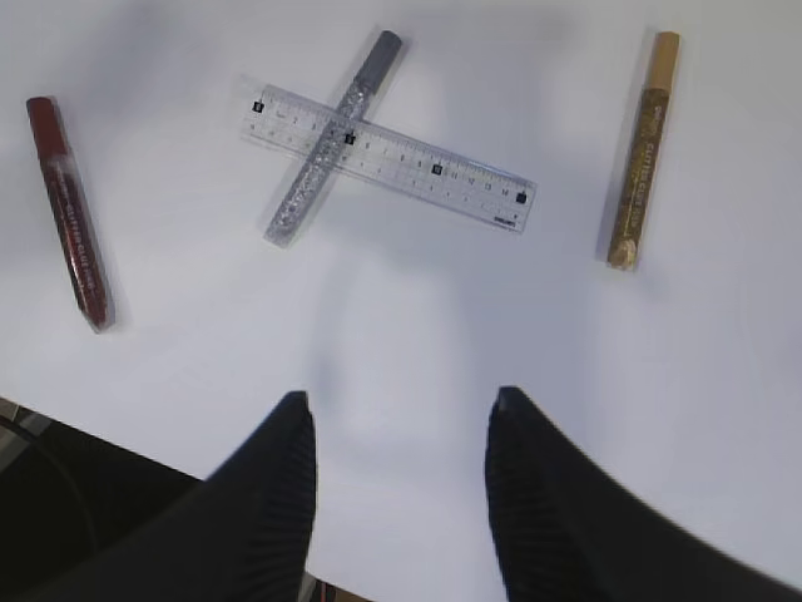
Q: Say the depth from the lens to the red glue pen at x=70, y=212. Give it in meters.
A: 0.331 meters.
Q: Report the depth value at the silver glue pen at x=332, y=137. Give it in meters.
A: 0.339 meters.
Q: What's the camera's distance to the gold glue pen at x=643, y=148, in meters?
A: 0.334 meters.
